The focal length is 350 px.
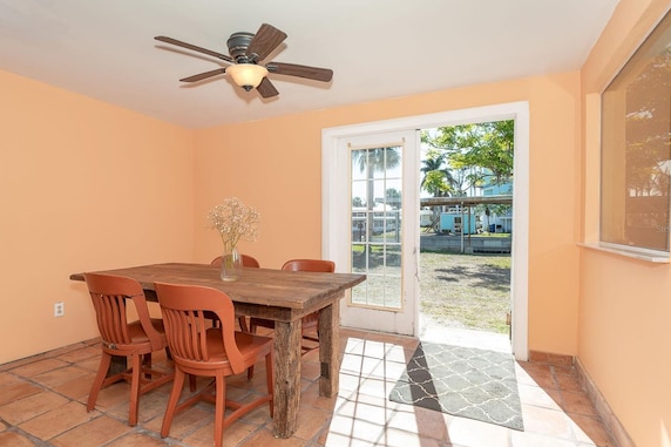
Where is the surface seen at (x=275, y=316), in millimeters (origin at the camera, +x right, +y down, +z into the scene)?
(-332, 505, 1899)

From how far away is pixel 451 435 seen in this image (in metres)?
2.00

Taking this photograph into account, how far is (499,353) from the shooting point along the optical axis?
128 inches

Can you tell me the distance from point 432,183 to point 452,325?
260 inches

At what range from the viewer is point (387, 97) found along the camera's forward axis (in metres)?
3.61

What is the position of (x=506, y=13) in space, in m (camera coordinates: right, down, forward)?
(1.03, -1.27, 2.20)

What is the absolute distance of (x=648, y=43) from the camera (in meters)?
1.90

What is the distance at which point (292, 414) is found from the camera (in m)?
1.96

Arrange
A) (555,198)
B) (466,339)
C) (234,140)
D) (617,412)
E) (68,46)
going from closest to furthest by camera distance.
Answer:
(617,412) → (68,46) → (555,198) → (466,339) → (234,140)

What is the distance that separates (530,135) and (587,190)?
0.66 metres

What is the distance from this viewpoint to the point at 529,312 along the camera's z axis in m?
3.09

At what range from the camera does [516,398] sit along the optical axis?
244 centimetres

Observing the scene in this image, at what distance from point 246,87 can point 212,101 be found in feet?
5.72

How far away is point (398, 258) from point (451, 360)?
3.68 feet

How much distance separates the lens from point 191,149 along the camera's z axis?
478 cm

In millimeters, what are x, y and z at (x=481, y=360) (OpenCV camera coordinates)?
(1267, 1197, 3101)

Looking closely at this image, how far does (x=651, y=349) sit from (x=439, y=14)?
2069 mm

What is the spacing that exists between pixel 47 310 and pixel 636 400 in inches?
171

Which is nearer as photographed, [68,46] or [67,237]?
[68,46]

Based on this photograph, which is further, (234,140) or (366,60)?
(234,140)

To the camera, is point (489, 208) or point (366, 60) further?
point (489, 208)

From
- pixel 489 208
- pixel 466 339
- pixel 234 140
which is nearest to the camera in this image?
pixel 466 339

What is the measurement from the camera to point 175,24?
2.22m
